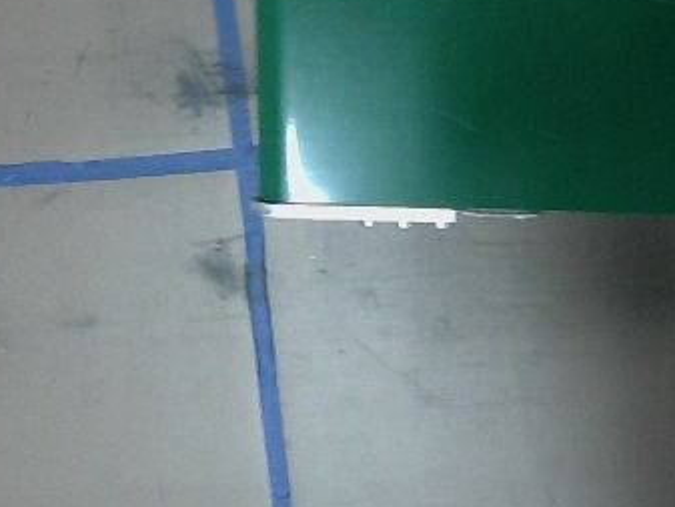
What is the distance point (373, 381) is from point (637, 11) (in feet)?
0.720

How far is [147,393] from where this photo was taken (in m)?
0.480

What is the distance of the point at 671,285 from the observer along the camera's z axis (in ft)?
1.428

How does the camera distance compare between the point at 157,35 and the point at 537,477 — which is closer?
the point at 157,35

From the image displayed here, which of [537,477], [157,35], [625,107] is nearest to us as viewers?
[625,107]

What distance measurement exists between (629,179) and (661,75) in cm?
4.2

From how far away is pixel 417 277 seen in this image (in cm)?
44.9

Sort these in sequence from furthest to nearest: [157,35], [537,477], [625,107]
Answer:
[537,477] → [157,35] → [625,107]

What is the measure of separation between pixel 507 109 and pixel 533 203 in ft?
0.127

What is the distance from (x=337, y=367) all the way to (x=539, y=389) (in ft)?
0.331

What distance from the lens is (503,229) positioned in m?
0.439

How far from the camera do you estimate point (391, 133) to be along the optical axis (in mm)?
365

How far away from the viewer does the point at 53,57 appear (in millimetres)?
446

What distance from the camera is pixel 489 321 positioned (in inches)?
17.72

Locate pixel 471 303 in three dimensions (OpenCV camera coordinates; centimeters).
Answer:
(6.5, 2.4, 44.9)

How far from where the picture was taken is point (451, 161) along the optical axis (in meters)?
0.364

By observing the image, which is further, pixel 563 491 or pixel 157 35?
pixel 563 491

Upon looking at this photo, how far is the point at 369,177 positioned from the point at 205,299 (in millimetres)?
135

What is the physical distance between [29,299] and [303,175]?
183 millimetres

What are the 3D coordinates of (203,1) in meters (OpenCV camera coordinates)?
(-0.062, -0.117, 0.430)

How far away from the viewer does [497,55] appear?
1.164 feet

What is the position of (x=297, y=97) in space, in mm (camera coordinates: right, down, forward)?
(-16, -62, 366)

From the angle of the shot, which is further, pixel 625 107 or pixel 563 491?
pixel 563 491
